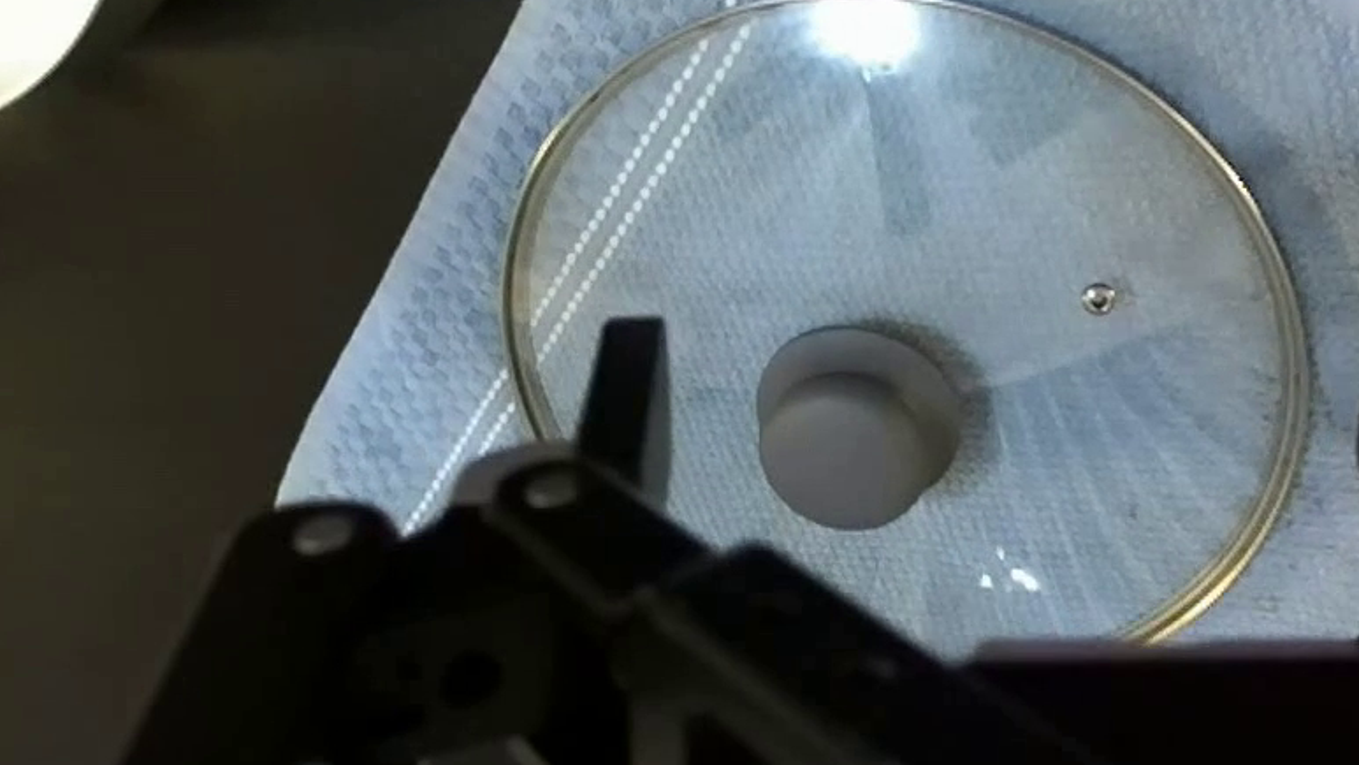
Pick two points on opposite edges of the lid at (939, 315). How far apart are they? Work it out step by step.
Physical size ≈ 25.9 cm
Edge pixels: (556, 134), (1290, 481)
Size in the image = sqrt((1290 - 556)^2 + (481 - 134)^2) = 812 px
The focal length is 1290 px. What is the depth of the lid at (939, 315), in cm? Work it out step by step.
Distance = focal length * physical size / size in the image = 1290 * 25.9 / 812 = 41.1 cm
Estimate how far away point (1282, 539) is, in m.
0.419
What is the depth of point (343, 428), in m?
0.505
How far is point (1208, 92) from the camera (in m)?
0.363
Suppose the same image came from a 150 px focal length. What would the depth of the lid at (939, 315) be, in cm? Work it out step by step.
Distance = focal length * physical size / size in the image = 150 * 25.9 / 812 = 4.8 cm
